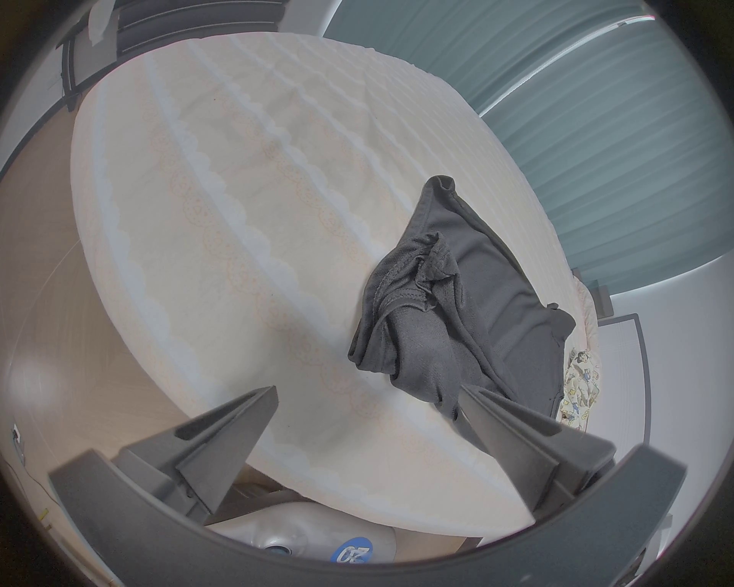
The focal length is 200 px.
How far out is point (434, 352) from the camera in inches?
5.54

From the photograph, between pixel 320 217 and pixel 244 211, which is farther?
pixel 320 217

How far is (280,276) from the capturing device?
0.121 meters

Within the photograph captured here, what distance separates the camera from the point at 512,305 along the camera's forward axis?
263 mm

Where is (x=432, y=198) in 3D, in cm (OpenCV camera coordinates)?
(8.1, -11.5, 22.1)

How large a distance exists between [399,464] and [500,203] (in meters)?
0.512

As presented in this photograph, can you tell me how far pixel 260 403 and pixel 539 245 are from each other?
0.761 meters

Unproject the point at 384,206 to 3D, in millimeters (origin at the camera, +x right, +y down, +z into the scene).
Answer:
(17, -84, 182)

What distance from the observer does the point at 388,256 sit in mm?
150

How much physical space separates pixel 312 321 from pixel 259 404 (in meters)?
0.061

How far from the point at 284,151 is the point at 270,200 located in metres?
0.058

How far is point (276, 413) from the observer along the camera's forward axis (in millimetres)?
100

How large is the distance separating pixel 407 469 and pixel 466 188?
15.36 inches

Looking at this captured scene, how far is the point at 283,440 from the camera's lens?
97 mm

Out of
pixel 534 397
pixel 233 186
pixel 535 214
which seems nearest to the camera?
pixel 233 186

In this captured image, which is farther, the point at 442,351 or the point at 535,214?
the point at 535,214

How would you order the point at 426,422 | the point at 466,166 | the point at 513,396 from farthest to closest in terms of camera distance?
1. the point at 466,166
2. the point at 513,396
3. the point at 426,422

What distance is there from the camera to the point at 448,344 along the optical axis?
152mm

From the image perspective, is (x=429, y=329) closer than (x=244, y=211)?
No

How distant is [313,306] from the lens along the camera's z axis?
5.01 inches

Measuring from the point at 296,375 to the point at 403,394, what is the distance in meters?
0.082

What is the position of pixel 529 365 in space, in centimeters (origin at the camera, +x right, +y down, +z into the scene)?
(27.6, 12.2, 26.5)

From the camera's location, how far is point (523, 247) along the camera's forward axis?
387 millimetres
